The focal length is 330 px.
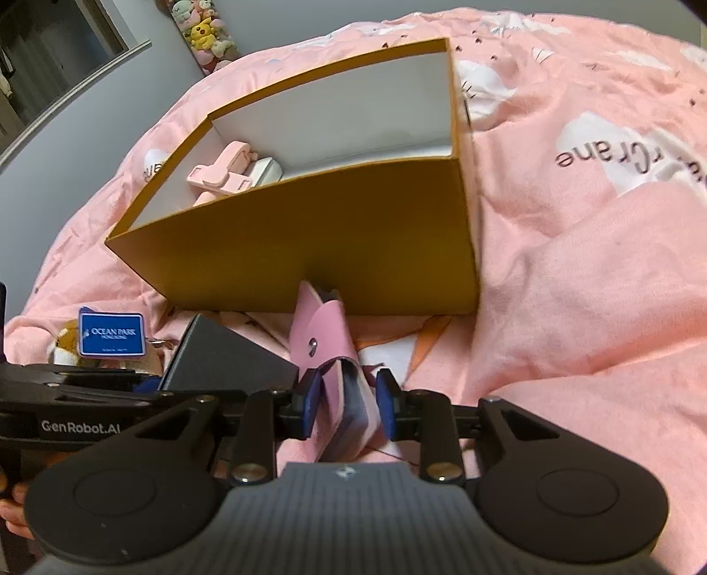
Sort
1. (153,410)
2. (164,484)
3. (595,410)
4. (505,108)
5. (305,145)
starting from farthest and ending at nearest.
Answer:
(305,145)
(505,108)
(153,410)
(595,410)
(164,484)

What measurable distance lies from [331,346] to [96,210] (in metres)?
0.586

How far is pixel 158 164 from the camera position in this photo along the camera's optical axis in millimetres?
360

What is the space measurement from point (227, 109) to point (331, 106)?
12.8cm

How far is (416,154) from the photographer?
1.030 feet

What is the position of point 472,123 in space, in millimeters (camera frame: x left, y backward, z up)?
(-128, -288, 178)

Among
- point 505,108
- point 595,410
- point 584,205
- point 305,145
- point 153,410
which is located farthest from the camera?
point 305,145

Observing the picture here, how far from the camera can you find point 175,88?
146.3cm

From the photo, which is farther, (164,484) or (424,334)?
(424,334)

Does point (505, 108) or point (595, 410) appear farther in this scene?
point (505, 108)

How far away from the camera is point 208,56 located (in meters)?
1.497

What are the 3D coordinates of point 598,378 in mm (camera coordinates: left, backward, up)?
(-92, -92, -29)

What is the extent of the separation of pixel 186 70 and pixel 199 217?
6.881 feet

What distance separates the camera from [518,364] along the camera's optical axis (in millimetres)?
134

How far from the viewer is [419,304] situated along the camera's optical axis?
0.197 meters

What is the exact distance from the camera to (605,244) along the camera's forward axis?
0.120 m

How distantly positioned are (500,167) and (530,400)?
0.657 ft

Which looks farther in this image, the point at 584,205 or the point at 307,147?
the point at 307,147

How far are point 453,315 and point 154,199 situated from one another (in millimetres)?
294

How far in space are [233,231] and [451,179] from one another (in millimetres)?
123

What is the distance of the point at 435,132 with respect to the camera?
0.303 m

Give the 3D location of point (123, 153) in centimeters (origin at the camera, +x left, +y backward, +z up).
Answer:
(110.6, -124.7, 71.5)

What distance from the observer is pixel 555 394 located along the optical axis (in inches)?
3.95
